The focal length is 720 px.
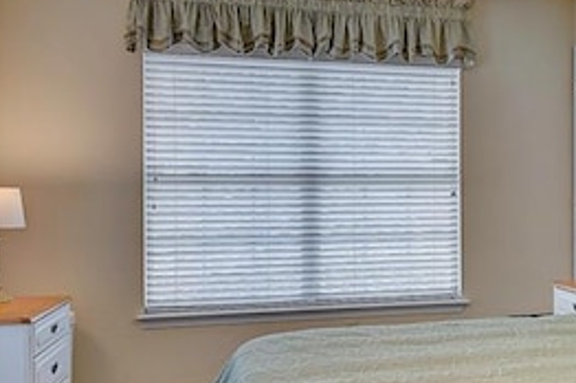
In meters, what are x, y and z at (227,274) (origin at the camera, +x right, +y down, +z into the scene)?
(-0.32, 0.49, 4.43)

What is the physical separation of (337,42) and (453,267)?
1.58m

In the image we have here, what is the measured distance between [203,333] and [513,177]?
214 cm

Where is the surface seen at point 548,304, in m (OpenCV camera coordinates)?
(1.73, 0.76, 4.57)

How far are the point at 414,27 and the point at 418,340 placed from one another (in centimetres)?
246

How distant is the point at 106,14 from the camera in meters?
4.35

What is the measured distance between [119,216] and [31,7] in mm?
1217

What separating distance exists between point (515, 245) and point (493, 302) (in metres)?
0.40

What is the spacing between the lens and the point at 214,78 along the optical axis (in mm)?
4405

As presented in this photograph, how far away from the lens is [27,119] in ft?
14.2

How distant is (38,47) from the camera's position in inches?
170

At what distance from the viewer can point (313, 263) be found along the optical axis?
4.47m

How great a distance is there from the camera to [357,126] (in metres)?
4.47

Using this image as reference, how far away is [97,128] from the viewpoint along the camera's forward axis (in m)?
4.36

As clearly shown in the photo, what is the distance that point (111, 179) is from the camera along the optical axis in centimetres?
437

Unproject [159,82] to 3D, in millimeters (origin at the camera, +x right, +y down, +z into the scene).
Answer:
(-694, -621, 4385)

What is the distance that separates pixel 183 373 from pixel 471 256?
1.87 meters

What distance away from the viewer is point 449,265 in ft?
14.9
